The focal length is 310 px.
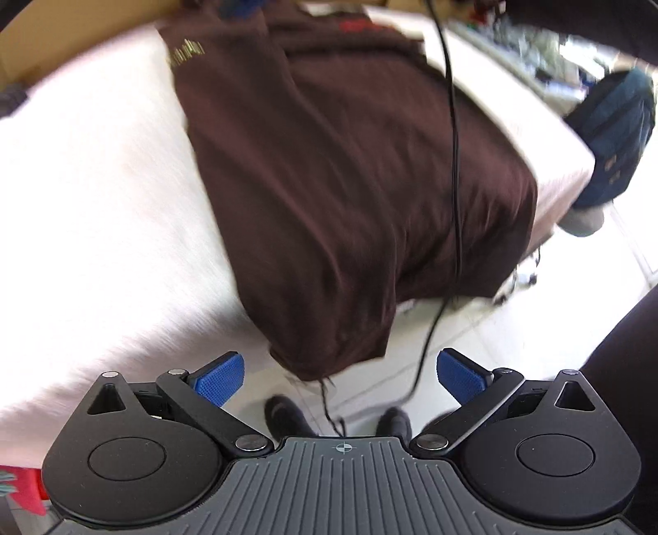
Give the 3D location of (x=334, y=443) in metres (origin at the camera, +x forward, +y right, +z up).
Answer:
(0.059, -0.001, -0.036)

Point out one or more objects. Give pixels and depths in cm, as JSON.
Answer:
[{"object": "white fuzzy tabletop", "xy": [102, 198], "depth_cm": 19.1}]

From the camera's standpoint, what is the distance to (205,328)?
0.568 feet

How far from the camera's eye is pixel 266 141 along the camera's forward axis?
213mm

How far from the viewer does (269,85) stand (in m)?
0.226

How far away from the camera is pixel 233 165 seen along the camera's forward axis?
0.659 ft

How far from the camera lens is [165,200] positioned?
0.657 feet

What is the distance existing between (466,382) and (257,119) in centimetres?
23.5

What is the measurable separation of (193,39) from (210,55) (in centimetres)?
5.5

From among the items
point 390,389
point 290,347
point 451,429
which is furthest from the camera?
point 390,389

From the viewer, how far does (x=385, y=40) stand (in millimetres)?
299

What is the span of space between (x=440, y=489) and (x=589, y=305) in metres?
1.831

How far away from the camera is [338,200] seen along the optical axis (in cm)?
19.9

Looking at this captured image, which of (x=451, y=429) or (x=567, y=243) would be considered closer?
(x=451, y=429)

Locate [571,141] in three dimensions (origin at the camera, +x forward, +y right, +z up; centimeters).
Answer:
(33.6, 35.3, 20.9)

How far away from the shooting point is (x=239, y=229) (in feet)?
0.609

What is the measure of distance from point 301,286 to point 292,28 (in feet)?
1.091

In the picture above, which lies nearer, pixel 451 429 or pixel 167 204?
pixel 451 429
